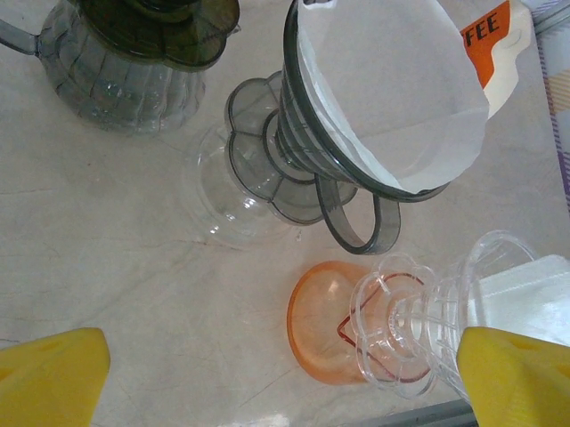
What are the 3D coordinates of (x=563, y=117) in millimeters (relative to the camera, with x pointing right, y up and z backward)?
(589, 202, -720)

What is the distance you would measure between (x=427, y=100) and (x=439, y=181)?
0.060 m

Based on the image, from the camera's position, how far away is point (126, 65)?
19.9 centimetres

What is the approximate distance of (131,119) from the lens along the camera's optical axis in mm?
240

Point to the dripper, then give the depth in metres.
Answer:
[418,329], 0.199 metres

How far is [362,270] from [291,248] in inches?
3.31

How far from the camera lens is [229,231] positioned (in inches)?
11.20

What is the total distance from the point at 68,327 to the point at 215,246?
111 mm

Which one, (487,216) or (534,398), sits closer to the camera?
(534,398)

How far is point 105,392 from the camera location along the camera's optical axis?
0.219 meters

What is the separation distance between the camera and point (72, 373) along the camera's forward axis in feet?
0.257

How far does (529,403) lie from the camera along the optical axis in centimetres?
6.8

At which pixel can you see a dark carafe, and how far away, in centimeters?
(125, 72), 20.5 centimeters

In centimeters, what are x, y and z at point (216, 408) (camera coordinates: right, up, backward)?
(-4.6, -14.1, -25.2)

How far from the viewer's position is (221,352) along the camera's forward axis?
0.261 meters

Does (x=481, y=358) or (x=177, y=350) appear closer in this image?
(x=481, y=358)

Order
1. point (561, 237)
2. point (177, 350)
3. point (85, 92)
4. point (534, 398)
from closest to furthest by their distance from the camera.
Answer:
1. point (534, 398)
2. point (85, 92)
3. point (177, 350)
4. point (561, 237)

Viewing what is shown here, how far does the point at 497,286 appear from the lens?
171 millimetres

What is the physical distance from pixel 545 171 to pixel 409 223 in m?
0.398
